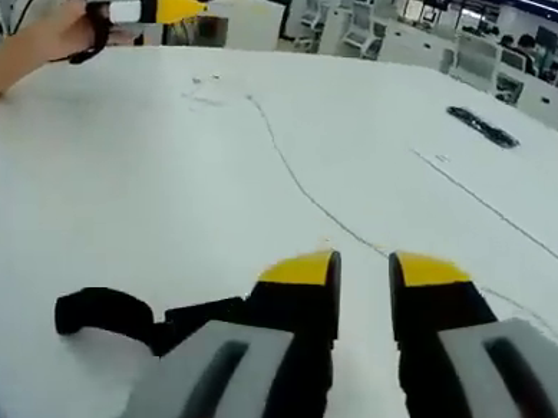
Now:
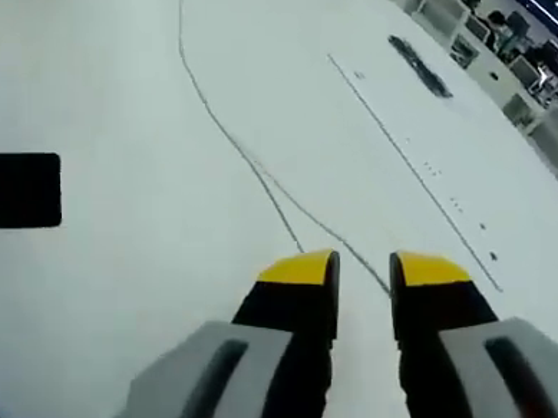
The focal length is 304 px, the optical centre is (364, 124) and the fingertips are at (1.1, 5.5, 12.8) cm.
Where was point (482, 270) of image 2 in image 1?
out of view
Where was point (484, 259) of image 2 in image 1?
out of view
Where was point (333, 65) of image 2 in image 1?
[417, 156]
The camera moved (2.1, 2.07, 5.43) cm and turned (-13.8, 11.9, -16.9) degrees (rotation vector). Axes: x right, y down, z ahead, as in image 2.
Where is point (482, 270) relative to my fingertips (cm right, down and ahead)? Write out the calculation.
Match in image 1: out of view, so can't triangulate
Estimated depth: about 23.0 cm
Right of the camera: about 10.4 cm
Down from the camera: about 12.8 cm
From the fingertips = (right, down, depth) - fingertips = (10.4, 12.8, 23.0) - (1.1, 5.5, 12.8) = (9.3, 7.3, 10.2) cm
Is that point where the fingertips would close? no
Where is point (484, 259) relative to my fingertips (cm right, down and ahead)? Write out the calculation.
Match in image 1: out of view, so can't triangulate
Estimated depth: about 24.1 cm
Right of the camera: about 10.9 cm
Down from the camera: about 12.2 cm
From the fingertips = (right, down, depth) - fingertips = (10.9, 12.2, 24.1) - (1.1, 5.5, 12.8) = (9.8, 6.7, 11.3) cm
Is that point where the fingertips would close? no
